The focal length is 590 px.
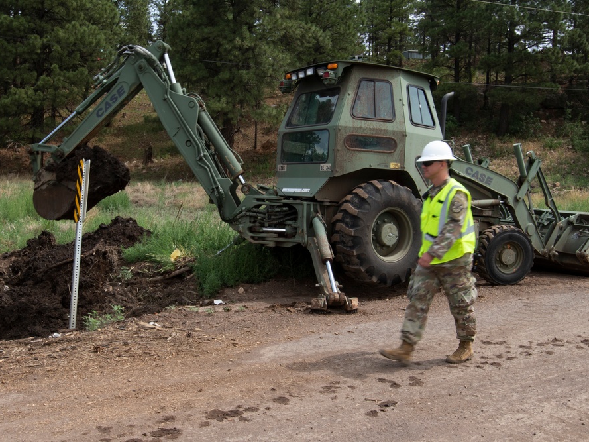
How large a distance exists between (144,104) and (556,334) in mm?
39955

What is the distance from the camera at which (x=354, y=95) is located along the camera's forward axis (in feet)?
25.7

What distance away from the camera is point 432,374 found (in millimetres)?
5044

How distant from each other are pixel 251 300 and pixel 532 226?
15.7ft

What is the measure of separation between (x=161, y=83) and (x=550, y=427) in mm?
6357

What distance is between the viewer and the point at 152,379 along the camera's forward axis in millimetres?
4865

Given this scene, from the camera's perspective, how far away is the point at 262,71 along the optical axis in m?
25.9

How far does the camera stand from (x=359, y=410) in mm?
4301

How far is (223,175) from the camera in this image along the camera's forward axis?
8378 mm

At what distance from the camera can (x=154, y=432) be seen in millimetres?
3867

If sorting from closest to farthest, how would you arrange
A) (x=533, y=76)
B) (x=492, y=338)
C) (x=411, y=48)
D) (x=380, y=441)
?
1. (x=380, y=441)
2. (x=492, y=338)
3. (x=533, y=76)
4. (x=411, y=48)

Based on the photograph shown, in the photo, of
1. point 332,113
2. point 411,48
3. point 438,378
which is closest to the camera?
point 438,378

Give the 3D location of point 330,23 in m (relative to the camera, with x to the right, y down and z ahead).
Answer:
(1.88, -10.22, 30.80)

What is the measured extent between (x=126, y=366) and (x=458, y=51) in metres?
32.7

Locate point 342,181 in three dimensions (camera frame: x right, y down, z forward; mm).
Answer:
(650, -535, 8013)

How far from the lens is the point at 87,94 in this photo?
1018 inches

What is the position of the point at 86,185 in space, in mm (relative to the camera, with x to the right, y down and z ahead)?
(-2577, -443, 7298)

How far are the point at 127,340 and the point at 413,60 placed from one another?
45019 mm

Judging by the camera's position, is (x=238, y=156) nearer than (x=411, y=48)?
Yes

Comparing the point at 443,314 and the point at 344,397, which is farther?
the point at 443,314

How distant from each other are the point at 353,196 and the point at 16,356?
4214 mm

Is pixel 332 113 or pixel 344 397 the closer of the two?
pixel 344 397

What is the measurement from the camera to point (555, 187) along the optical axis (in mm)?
25843
